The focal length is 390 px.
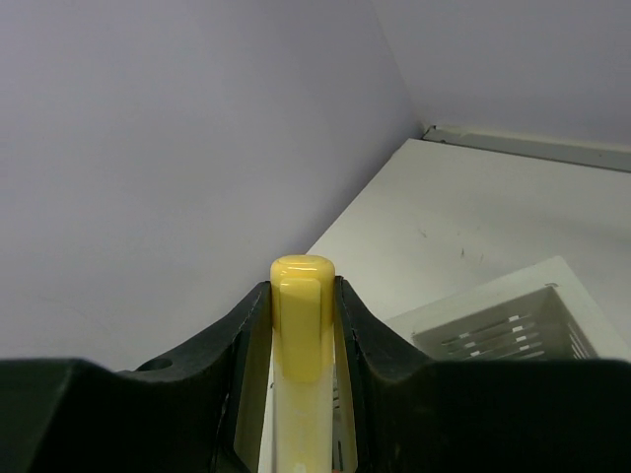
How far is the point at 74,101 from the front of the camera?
1.110 ft

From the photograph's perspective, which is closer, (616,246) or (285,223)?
(616,246)

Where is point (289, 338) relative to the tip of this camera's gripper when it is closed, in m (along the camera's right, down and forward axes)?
(-0.005, 0.017, -0.007)

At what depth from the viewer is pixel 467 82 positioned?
1.556 ft

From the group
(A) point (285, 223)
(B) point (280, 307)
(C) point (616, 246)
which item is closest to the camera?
(B) point (280, 307)

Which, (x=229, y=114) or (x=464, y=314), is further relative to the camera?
(x=229, y=114)

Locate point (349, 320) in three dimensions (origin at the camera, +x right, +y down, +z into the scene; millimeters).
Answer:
(8, 21, 102)

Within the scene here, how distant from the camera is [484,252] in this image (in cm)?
37.1

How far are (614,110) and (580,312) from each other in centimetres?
31.0

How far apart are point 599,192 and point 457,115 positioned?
22.4 centimetres

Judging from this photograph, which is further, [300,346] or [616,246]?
[616,246]

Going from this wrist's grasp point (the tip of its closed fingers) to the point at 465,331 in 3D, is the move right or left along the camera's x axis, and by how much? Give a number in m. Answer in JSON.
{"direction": "right", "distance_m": 0.084}

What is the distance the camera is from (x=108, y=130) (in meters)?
0.36

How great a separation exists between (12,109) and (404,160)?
42.1cm

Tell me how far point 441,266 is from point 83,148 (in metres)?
0.35

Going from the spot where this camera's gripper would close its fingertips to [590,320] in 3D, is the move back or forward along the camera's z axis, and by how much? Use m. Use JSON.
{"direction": "forward", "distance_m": 0.020}

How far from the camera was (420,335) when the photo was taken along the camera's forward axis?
0.21 m

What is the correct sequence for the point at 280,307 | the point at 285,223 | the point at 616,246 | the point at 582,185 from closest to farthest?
the point at 280,307 → the point at 616,246 → the point at 582,185 → the point at 285,223

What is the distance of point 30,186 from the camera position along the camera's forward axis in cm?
34.0

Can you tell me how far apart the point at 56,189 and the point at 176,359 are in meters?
0.35

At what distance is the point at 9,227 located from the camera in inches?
13.39

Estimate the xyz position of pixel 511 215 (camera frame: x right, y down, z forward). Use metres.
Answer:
(0.192, -0.024, 0.384)

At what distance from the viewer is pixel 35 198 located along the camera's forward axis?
0.34 m

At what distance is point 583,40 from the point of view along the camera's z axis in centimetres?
34.9

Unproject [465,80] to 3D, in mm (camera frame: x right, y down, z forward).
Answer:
(182, -195, 474)

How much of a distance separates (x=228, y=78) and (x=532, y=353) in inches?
14.51

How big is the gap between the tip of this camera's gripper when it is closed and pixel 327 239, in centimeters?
34.6
